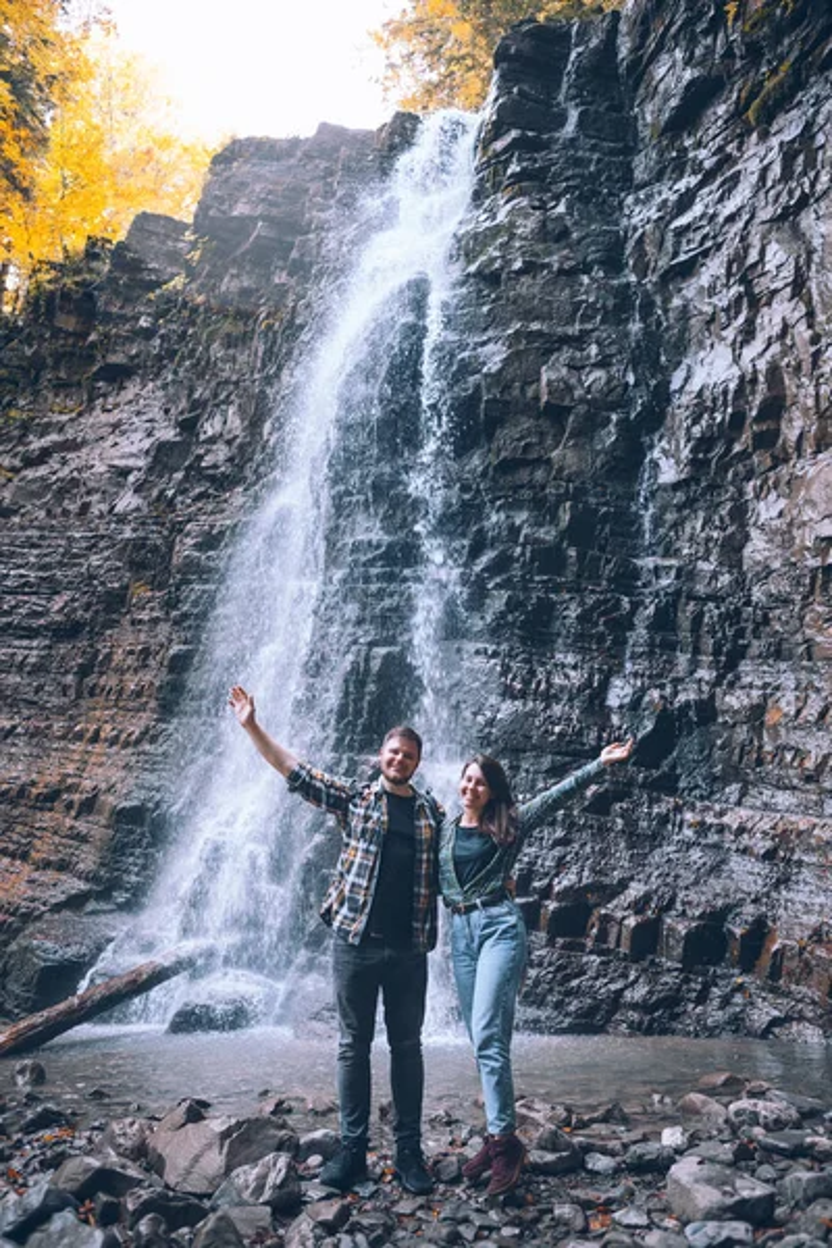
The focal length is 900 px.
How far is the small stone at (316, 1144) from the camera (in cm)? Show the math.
Opposite edges: (298, 1143), (339, 1143)
Real size ≈ 21.4 cm
Size in pixels = 339 - 298 = 41 px
Distance from the camera = focal length * real size / size in pixels = 900 * 21.4 / 41 = 469.8 cm
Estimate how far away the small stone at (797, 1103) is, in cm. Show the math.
Opposite edges: (766, 1097), (824, 1112)
Real size ≈ 36.8 cm
Size in pixels = sqrt((824 - 766)^2 + (1112 - 1097)^2) = 60 px
Distance from the camera = focal length * real size / size in pixels = 900 * 36.8 / 60 = 552.0 cm
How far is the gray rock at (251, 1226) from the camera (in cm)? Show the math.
Opposite edges: (235, 1205), (259, 1242)
Real size ≈ 18.7 cm
Size in pixels = sqrt((259 - 235)^2 + (1242 - 1205)^2) = 44 px
Distance from the camera = focal length * real size / size in pixels = 900 * 18.7 / 44 = 382.5 cm
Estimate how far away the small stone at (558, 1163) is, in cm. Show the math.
Opposite edges: (526, 1163), (583, 1160)
Real size ≈ 27.9 cm
Size in pixels = sqrt((583 - 526)^2 + (1163 - 1160)^2) = 57 px
Distance from the camera = focal length * real size / size in pixels = 900 * 27.9 / 57 = 440.5 cm
